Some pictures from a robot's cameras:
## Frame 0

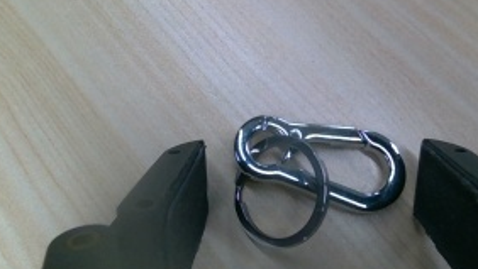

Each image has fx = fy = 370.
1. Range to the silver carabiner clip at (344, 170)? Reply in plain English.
About 0.107 m.
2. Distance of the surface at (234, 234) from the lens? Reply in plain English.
Close to 0.108 m.
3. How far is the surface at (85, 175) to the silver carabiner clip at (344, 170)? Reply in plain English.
About 0.078 m.
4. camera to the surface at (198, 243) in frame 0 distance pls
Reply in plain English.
Its depth is about 0.085 m.
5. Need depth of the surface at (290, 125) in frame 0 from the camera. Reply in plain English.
Close to 0.109 m.
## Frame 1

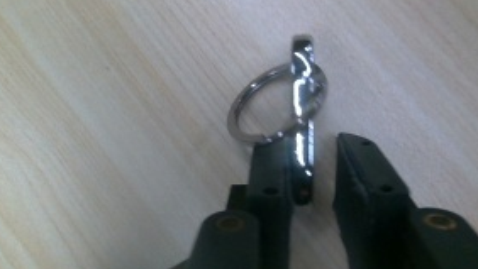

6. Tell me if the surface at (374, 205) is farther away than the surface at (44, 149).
no
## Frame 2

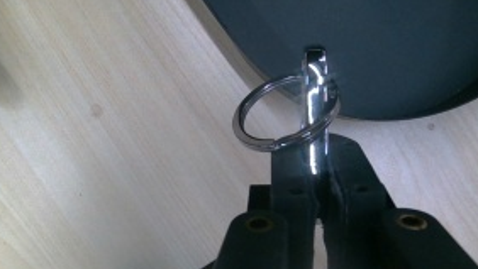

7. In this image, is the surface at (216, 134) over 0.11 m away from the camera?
yes
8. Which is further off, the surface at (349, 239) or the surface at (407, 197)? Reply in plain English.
Looks like the surface at (407, 197).
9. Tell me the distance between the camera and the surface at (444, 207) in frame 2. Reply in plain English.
Approximately 0.168 m.
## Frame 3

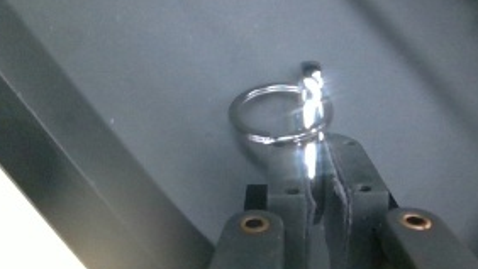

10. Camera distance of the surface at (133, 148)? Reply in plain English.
The camera is 0.125 m from the surface at (133, 148).
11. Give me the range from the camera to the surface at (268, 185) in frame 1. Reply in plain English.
Somewhere near 0.077 m.
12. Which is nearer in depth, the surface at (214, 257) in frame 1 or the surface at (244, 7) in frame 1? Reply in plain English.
I'd say the surface at (214, 257) in frame 1.
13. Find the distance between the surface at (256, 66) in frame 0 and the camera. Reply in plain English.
I'd estimate 0.117 m.
